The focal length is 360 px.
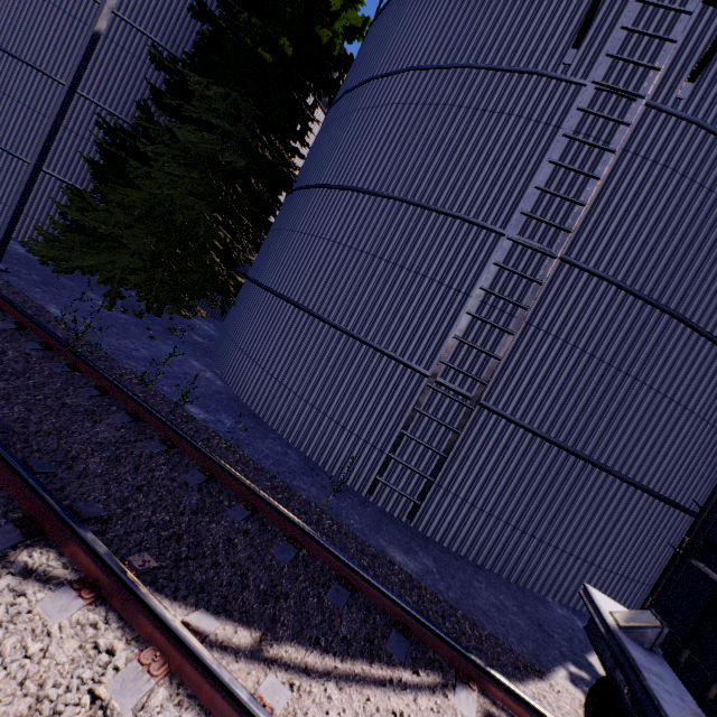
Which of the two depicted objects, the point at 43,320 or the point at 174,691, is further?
the point at 43,320

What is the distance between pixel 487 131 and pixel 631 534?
340 inches

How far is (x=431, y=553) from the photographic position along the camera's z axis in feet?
21.1

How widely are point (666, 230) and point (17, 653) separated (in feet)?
32.1

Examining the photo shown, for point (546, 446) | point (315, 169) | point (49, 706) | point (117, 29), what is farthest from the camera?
point (117, 29)

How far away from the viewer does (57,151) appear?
13.3m

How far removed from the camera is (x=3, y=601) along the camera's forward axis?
246 cm

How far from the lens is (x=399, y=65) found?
8.87 metres

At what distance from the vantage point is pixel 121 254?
12.1 metres

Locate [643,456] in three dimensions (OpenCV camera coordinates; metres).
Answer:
(5.53, 1.90, 6.95)

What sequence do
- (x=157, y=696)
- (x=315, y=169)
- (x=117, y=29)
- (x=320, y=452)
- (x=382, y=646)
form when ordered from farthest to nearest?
(x=117, y=29) → (x=315, y=169) → (x=320, y=452) → (x=382, y=646) → (x=157, y=696)

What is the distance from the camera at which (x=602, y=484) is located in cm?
692

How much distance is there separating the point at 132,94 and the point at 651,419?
19257 millimetres

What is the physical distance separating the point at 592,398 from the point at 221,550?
667cm

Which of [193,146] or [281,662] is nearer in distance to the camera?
[281,662]

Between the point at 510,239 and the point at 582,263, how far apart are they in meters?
1.43

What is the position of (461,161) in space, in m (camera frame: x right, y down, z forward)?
(2.11, -4.05, 7.38)

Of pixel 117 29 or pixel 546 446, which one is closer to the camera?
pixel 546 446

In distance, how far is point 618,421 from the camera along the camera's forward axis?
6.77 meters

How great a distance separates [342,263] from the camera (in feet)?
27.2

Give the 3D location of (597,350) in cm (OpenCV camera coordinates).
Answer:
(445, -16, 668)

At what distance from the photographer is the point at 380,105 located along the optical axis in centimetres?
890

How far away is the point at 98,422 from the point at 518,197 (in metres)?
8.00
